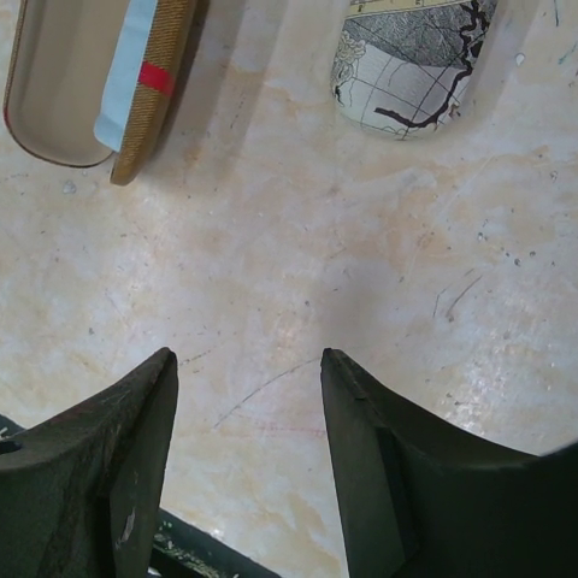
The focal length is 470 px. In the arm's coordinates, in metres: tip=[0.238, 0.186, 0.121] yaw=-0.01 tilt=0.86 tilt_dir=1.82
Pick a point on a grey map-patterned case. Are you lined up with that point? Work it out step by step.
Grey map-patterned case: at (406, 54)
Going straight down, the gripper lands at: (311, 320)
Gap right in the picture ≈ 0.046 m
Gap up in the picture ≈ 0.118 m
Picture right, in the arm's axes = (cos(yaw), sin(yaw)) = (cos(-0.01), sin(-0.01)) = (1.000, -0.010)
Picture up, in the arm's axes = (-sin(yaw), cos(yaw)) = (0.010, 1.000)
Move = gap right × picture right + gap up × picture up = 0.046 × (1.000, -0.010) + 0.118 × (0.010, 1.000) = (0.047, 0.118) m
New position = tip + move = (0.238, 0.186) + (0.047, 0.118) = (0.285, 0.304) m
Distance to move = √(0.047² + 0.118²) = 0.127 m
Lined up (within 0.02 m)? 0.127 ≥ 0.02, so no
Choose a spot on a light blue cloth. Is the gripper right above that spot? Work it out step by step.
Light blue cloth: at (134, 36)
Going straight down, the gripper lands at: (311, 320)
Gap right in the picture ≈ -0.095 m
Gap up in the picture ≈ 0.153 m
Picture right, in the arm's axes = (cos(yaw), sin(yaw)) = (cos(-0.01), sin(-0.01)) = (1.000, -0.010)
Picture up, in the arm's axes = (-sin(yaw), cos(yaw)) = (0.010, 1.000)
Move = gap right × picture right + gap up × picture up = -0.095 × (1.000, -0.010) + 0.153 × (0.010, 1.000) = (-0.093, 0.154) m
New position = tip + move = (0.238, 0.186) + (-0.093, 0.154) = (0.145, 0.340) m
Distance to move = √((-0.093)² + 0.154²) = 0.180 m
Lined up (within 0.02 m)? 0.180 ≥ 0.02, so no
